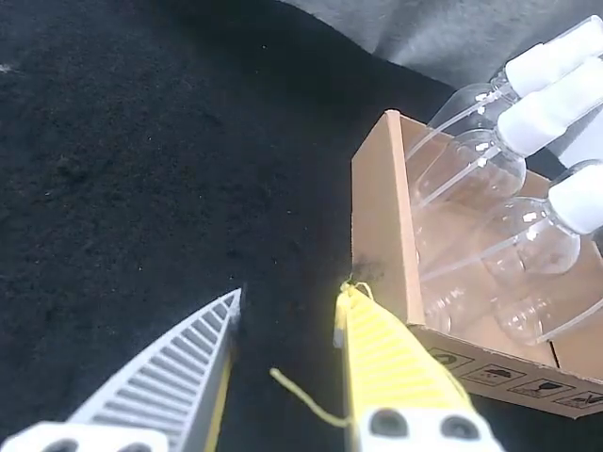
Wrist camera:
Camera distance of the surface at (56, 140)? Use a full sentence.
Seen from the camera, the surface at (56, 140) lies at a depth of 22.3 centimetres.
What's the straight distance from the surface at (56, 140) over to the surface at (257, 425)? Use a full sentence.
In the real scene, the surface at (56, 140) and the surface at (257, 425) are separated by 17.3 centimetres, point to point.
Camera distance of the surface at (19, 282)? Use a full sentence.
The image puts the surface at (19, 282) at a depth of 18.0 centimetres.
